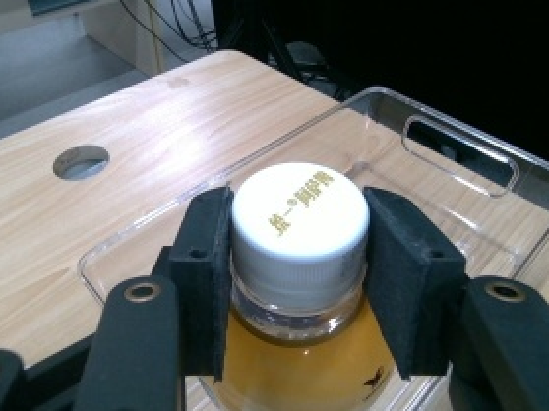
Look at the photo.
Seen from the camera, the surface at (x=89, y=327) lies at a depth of 26.6cm.
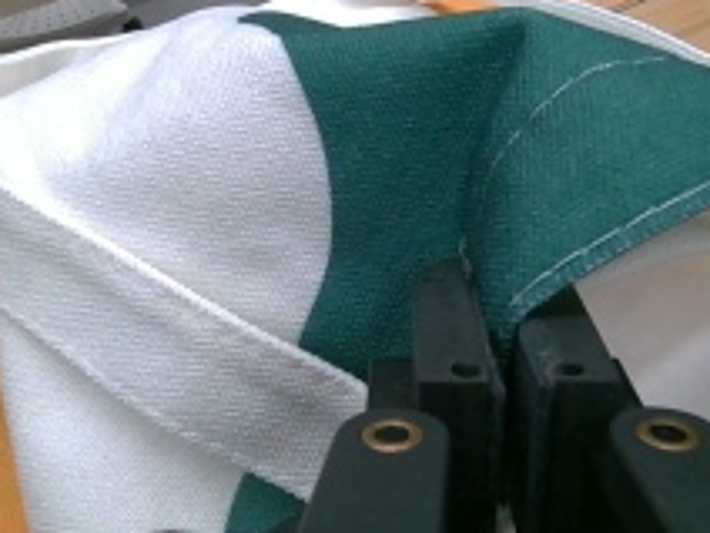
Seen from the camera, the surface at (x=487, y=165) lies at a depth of 11.7cm.
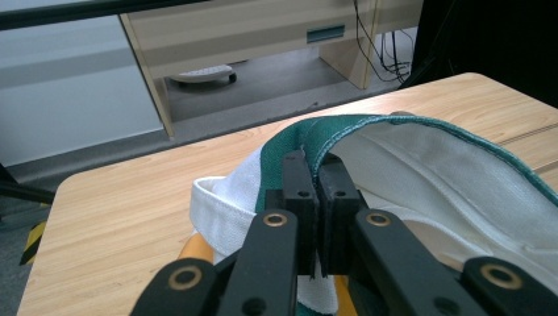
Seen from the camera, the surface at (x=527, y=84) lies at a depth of 123.1cm.
